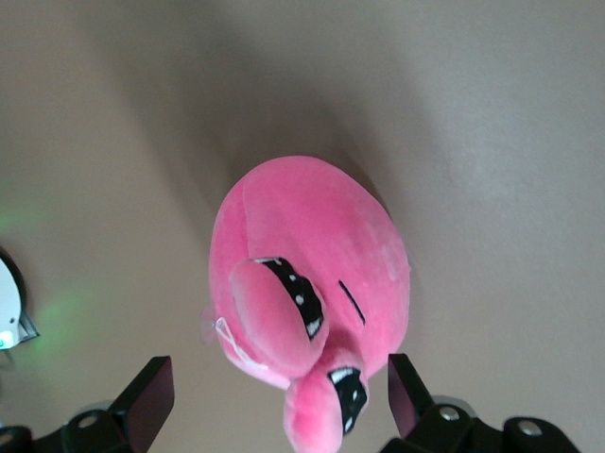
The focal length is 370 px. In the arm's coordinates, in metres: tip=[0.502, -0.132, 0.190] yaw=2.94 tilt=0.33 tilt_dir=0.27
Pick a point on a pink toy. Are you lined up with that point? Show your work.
Pink toy: pixel (309, 269)
Where the gripper would land: (281, 359)
Error right in the picture: about -0.004 m
Error up in the picture: about 0.020 m
Picture right, in the arm's axes = (cos(yaw), sin(yaw)) = (cos(2.94), sin(2.94)) = (-0.980, 0.200)
Picture up, in the arm's axes = (-sin(yaw), cos(yaw)) = (-0.200, -0.980)
Move = error right * picture right + error up * picture up = -0.004 * (-0.980, 0.200) + 0.020 * (-0.200, -0.980) = (0.000, -0.020) m
New position = tip + move = (0.502, -0.132) + (0.000, -0.020) = (0.502, -0.152) m
Distance to move = sqrt(0.000^2 + (-0.020)^2) = 0.02000 m
Lined up (within 0.02 m)? 0.02000 >= 0.02, so no
